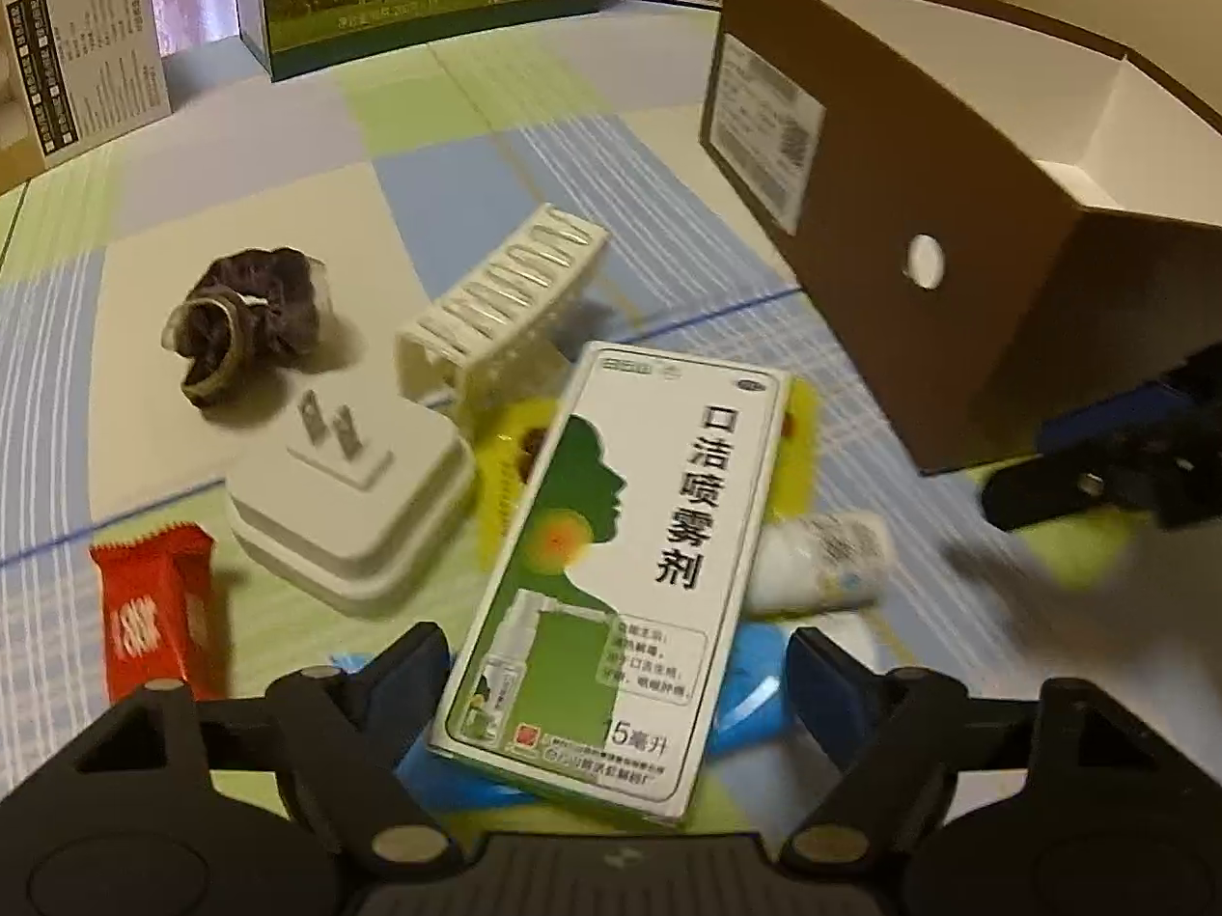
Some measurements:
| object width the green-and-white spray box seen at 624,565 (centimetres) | 5 |
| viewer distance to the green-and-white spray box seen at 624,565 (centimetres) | 15 |
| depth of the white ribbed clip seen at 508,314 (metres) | 0.22 |
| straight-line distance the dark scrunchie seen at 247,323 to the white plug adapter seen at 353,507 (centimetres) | 8 |
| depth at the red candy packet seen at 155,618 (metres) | 0.16 |
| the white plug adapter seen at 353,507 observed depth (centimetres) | 19 |
